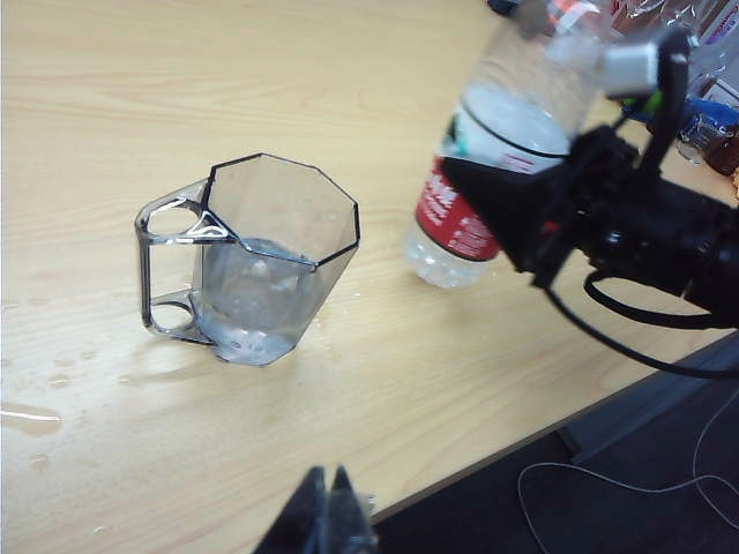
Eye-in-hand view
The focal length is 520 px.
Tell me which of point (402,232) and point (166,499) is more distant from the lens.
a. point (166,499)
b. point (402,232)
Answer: b
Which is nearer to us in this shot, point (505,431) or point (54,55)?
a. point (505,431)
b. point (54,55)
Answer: a
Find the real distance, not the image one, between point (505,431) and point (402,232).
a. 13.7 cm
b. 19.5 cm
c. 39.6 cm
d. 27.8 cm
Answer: b
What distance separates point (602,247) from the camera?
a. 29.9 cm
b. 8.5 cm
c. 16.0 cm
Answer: a
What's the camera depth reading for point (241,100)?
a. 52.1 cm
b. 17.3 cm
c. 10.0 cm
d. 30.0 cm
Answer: a
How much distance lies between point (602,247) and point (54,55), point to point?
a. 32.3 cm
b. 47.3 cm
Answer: b
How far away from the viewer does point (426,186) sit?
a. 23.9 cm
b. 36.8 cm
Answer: b
